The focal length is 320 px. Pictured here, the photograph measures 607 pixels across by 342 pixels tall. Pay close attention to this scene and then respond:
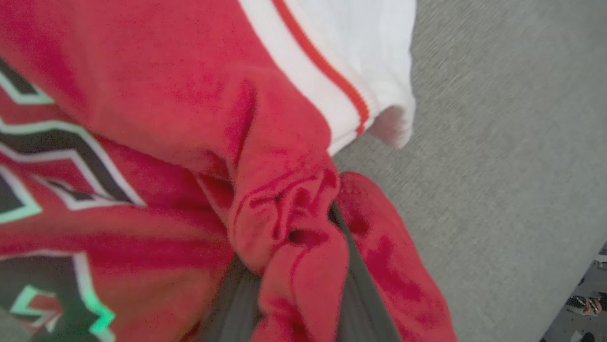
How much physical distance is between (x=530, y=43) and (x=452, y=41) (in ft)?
0.17

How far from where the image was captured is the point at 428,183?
158mm

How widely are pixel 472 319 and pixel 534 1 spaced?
0.589 ft

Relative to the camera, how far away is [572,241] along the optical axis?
18.0 centimetres

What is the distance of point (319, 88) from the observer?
0.11m

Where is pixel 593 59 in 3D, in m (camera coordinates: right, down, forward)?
(0.176, -0.067, 0.181)

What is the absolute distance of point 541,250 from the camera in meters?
0.17

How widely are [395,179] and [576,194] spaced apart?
115 millimetres

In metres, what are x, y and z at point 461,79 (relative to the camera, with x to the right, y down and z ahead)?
(0.082, -0.047, 0.161)

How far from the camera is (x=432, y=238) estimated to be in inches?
6.30

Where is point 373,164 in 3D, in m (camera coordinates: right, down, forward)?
(0.033, -0.003, 0.151)

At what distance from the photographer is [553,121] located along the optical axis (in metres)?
0.17

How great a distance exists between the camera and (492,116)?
6.51 inches

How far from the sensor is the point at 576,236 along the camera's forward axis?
7.10 inches

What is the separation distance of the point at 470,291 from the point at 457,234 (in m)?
0.03

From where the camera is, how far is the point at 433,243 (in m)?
0.16

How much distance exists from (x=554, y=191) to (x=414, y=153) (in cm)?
9.0
